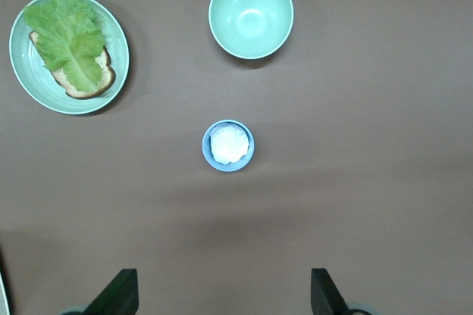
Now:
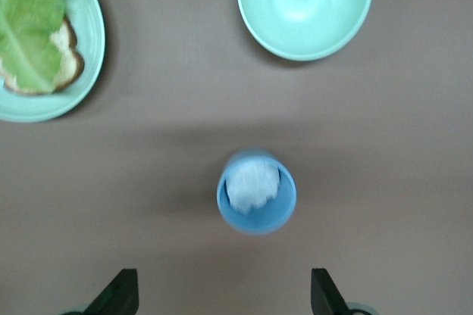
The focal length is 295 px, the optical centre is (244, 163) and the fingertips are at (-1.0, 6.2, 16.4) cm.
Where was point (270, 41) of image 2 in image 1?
[235, 50]
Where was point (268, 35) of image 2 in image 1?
[234, 47]
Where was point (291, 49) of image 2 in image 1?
[250, 54]
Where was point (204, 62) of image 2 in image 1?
[193, 69]
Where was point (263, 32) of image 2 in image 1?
[230, 45]
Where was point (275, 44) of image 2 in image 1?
[239, 52]
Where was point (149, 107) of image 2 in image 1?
[158, 101]
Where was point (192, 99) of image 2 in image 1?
[187, 95]
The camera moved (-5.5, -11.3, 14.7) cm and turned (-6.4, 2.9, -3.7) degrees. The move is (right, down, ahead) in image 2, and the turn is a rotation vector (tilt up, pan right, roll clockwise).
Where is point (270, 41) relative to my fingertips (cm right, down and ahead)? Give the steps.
Match in image 1: (235, 50)
Lens distortion: small
Corrected for the turn = (235, 50) rotated by (6.4, -2.9, 3.7) degrees = (228, 9)
Disparity in x = 228 - 270 = -42 px
Pixels from centre = 228 - 244 = -16 px
Depth = (focal length * move right - pixels from centre * move ahead) / disparity = (295 * (-5.5) - (-16) * 14.7) / (-42) = (-1622.5 - (-235.2)) / (-42) = -1387.3 / (-42) = 33.0 cm
Right of the camera: about 3.0 cm
Down from the camera: about -13.8 cm
Offset = (right, down, depth) - fingertips = (3.0, -13.8, 33.0) - (-1.0, 6.2, 16.4) = (4.0, -20.0, 16.6) cm
Would the fingertips close on that exact spot? no
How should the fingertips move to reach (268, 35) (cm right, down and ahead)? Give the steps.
Match in image 1: (234, 47)
Lens distortion: small
Corrected for the turn = (234, 47) rotated by (6.4, -2.9, 3.7) degrees = (227, 6)
Disparity in x = 227 - 268 = -41 px
Pixels from centre = 227 - 244 = -17 px
Depth = (focal length * move right - pixels from centre * move ahead) / disparity = (295 * (-5.5) - (-17) * 14.7) / (-41) = (-1622.5 - (-249.9)) / (-41) = -1372.6 / (-41) = 33.5 cm
Right of the camera: about 2.8 cm
Down from the camera: about -14.7 cm
Offset = (right, down, depth) - fingertips = (2.8, -14.7, 33.5) - (-1.0, 6.2, 16.4) = (3.8, -20.9, 17.1) cm
Would the fingertips close on that exact spot? no
